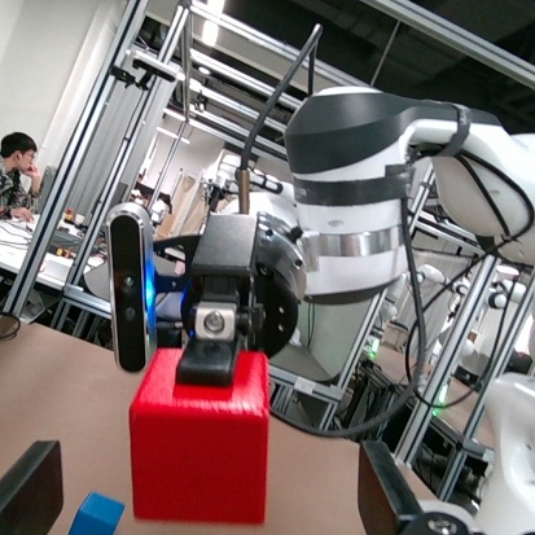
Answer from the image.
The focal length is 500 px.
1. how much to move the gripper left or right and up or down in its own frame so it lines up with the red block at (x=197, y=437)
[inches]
Left 0.4 in, then down 1.0 in
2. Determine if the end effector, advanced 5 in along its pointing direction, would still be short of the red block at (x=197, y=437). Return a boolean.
False
